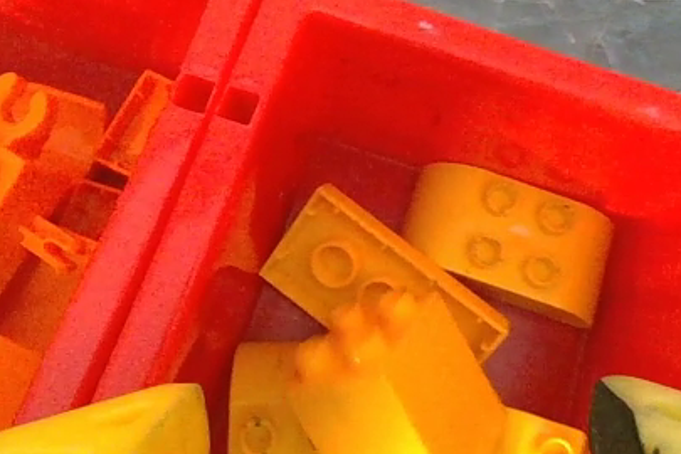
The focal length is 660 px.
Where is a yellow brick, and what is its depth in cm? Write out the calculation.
Position in the image: (522, 239)
Opposite edges: (411, 206), (603, 273)
Size in the image = √((603 - 411)² + (273 - 206)²) = 203 px
Real size ≈ 5.9 cm
Distance = focal length · real size / size in the image = 660 · 5.9 / 203 = 19.2 cm
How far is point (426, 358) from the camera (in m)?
0.15
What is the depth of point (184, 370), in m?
0.13
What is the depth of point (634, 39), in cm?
23.3
